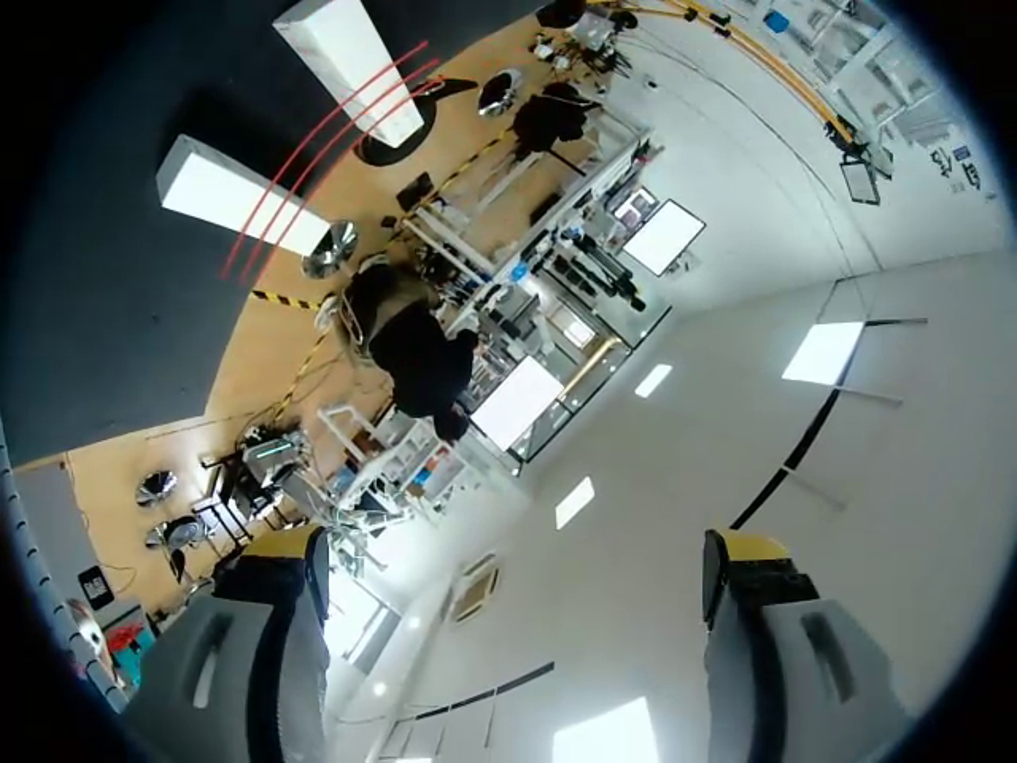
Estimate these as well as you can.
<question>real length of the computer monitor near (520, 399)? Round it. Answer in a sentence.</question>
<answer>The span of the computer monitor near (520, 399) along its longest direction is 24 inches.</answer>
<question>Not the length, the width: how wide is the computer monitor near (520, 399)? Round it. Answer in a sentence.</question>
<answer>The computer monitor near (520, 399) is roughly 14 inches across.</answer>
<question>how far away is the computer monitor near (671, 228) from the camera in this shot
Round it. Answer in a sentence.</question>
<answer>The distance between the lens and the computer monitor near (671, 228) is 81 inches.</answer>
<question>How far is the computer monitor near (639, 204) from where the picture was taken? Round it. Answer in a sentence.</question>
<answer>The distance from the camera to the computer monitor near (639, 204) comes out to 83 inches.</answer>
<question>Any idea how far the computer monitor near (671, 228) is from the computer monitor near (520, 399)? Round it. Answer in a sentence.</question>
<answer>The estimated distance from the computer monitor near (520, 399) to the computer monitor near (671, 228) is 66 inches.</answer>
